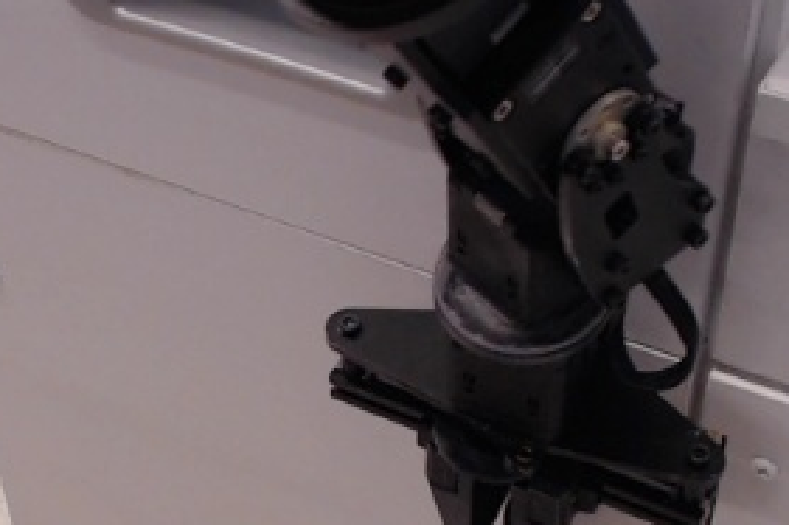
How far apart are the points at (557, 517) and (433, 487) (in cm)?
3.5
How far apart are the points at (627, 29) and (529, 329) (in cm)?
8.2
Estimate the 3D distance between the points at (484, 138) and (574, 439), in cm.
13.0
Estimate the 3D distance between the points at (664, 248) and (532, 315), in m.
0.031
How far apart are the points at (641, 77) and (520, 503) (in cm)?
14.1
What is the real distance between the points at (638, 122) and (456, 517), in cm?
16.0
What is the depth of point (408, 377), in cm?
41.8
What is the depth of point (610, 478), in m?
0.420
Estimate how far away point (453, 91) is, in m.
0.284
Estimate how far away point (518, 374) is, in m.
0.387
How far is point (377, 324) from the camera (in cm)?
42.8
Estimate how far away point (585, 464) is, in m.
0.416
